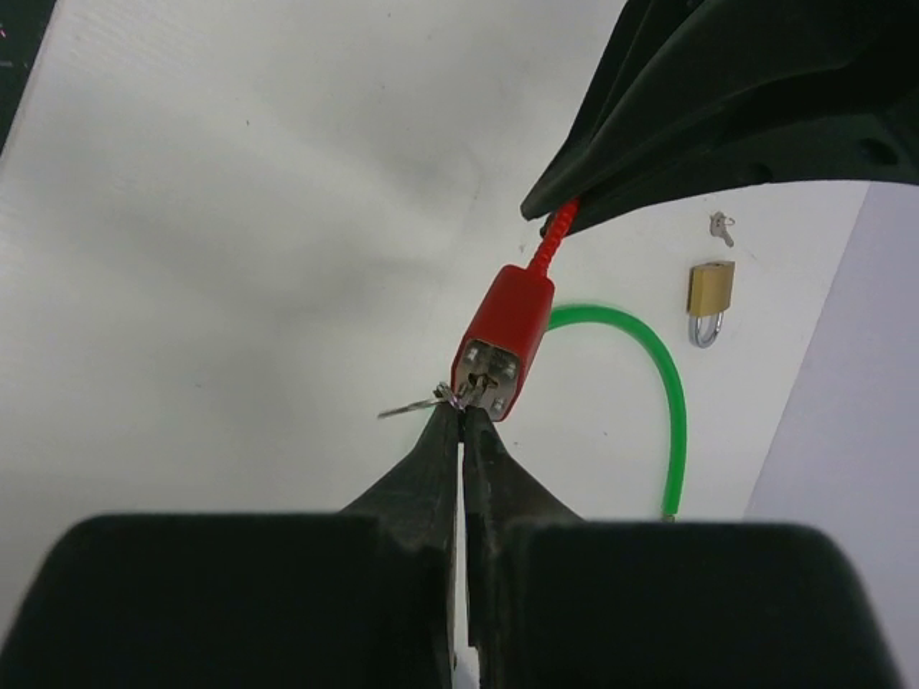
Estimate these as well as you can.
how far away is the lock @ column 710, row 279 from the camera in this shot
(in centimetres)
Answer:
44.7 cm.
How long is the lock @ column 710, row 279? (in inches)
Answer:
3.0 in.
